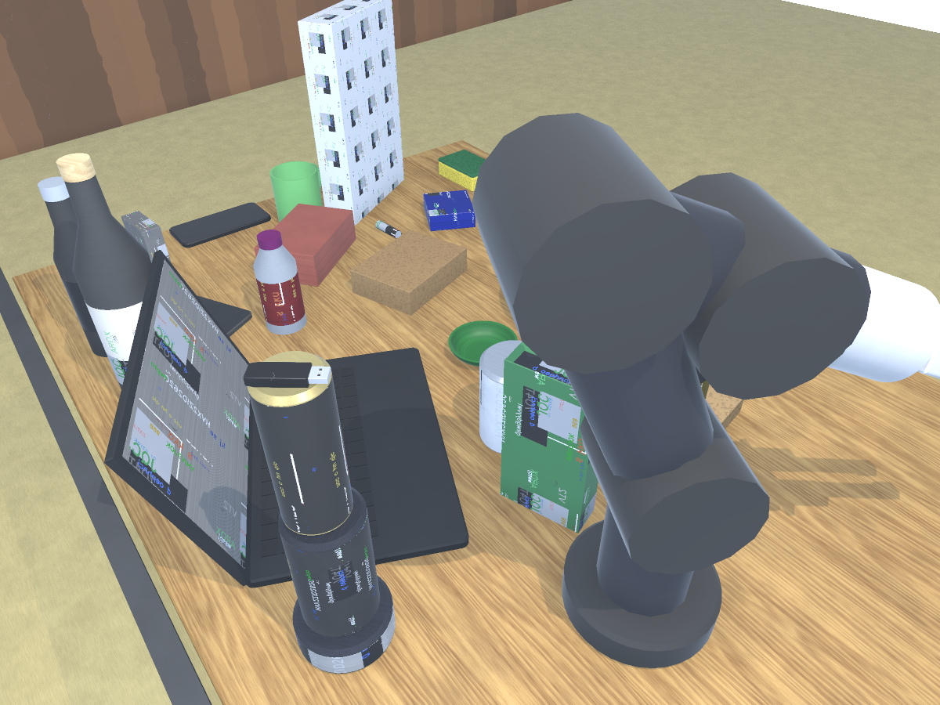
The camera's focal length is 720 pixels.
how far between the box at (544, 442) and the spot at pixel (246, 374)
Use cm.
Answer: 31.3 cm
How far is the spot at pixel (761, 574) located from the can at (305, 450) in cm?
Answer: 45.7 cm
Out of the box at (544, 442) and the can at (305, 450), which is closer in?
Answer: the can
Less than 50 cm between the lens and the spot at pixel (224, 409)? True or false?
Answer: false
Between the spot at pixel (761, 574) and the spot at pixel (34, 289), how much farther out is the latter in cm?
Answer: 39.0 cm
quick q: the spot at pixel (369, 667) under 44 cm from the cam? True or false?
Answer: false
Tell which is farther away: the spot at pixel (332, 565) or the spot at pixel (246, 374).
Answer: the spot at pixel (332, 565)
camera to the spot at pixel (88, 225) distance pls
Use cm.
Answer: 71.8 cm
